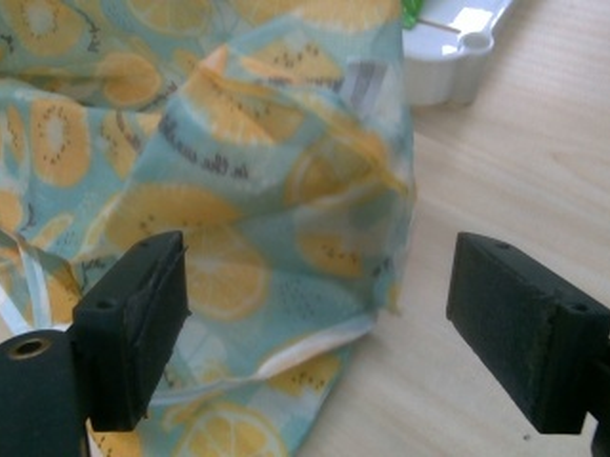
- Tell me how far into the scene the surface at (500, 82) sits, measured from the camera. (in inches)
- 9.7 in
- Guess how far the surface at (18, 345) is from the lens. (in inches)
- 2.4 in
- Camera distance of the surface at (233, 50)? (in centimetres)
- 13.0 cm
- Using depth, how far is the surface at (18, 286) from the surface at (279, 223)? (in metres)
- 0.159 m
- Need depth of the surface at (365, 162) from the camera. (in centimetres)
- 12.1 cm
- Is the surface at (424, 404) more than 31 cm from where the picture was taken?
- no
